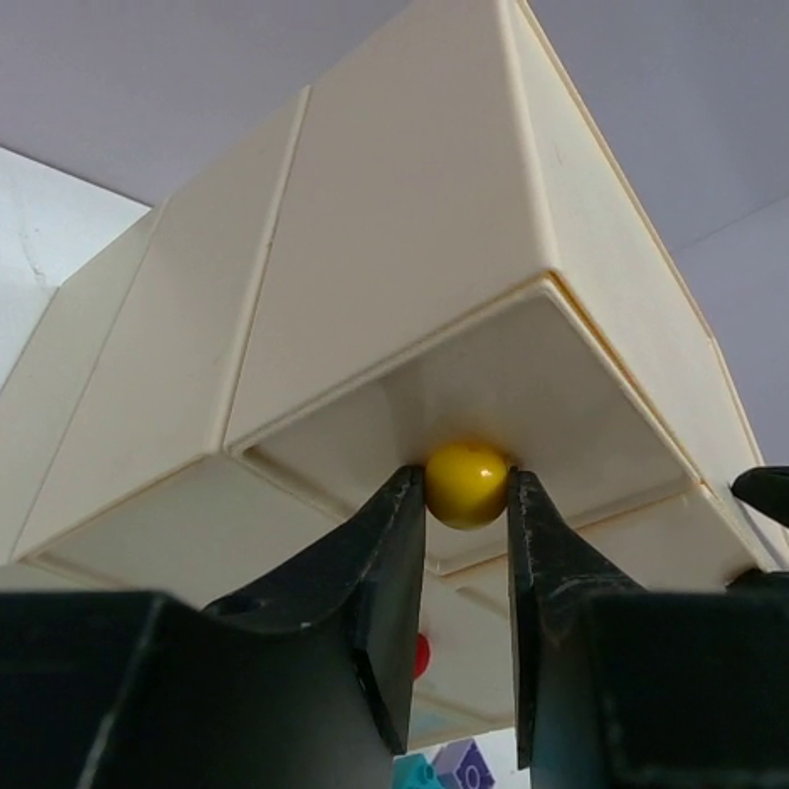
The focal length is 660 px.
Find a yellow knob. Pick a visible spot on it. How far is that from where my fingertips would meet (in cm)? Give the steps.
Where the fingertips would meet: at (466, 484), depth ≈ 14.9 cm
Yellow knob: at (463, 471), depth ≈ 13.8 cm
Forward = object depth - fingertip depth = 13.8 - 14.9 = -1.1 cm
Right of the fingertips ≈ 0.0 cm
Down from the fingertips ≈ -0.4 cm
Distance = √(forward² + right² + down²) = √((-1.1)² + 0.0² + (-0.4)²) = 1.2 cm
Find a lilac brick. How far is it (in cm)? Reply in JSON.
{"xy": [460, 764], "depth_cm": 38.0}
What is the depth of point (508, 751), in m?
0.46
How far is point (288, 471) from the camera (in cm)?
14.3
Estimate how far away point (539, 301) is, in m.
0.11
